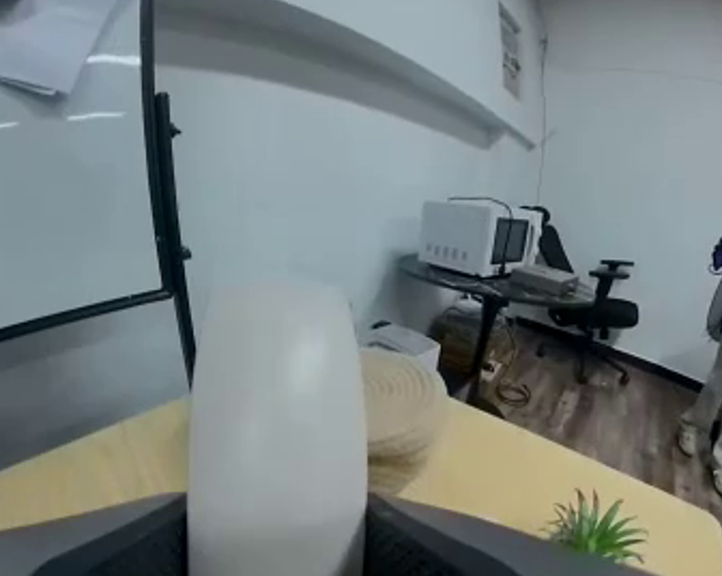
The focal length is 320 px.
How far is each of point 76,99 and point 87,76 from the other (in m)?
0.038

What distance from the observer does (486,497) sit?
0.260 metres

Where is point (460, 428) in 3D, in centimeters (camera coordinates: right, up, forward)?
(11.9, -15.6, 35.2)

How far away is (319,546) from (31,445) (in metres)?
0.984

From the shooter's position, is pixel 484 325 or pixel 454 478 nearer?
pixel 454 478

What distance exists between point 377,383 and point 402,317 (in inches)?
56.11

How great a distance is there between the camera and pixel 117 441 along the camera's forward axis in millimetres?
272

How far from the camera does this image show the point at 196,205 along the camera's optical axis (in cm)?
79.1

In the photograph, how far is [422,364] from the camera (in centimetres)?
32.1

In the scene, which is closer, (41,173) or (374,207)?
(41,173)

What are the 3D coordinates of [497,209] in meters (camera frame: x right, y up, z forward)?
(0.466, 0.271, 1.122)

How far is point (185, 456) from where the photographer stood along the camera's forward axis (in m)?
0.272

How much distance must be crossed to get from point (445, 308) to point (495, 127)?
119.5 centimetres

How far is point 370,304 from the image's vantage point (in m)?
1.462

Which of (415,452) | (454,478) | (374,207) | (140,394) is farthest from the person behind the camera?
(374,207)

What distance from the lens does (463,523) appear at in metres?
0.068

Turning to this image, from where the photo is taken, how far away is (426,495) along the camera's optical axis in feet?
0.847

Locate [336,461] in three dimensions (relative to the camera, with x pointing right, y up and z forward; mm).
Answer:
(-5, -46, 80)

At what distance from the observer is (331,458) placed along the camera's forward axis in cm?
7.9

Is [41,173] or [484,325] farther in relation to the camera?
[484,325]

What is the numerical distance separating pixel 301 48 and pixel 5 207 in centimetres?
97.8

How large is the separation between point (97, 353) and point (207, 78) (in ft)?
2.559

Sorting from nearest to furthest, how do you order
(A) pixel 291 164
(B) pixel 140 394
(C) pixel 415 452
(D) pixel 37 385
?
(C) pixel 415 452
(D) pixel 37 385
(B) pixel 140 394
(A) pixel 291 164
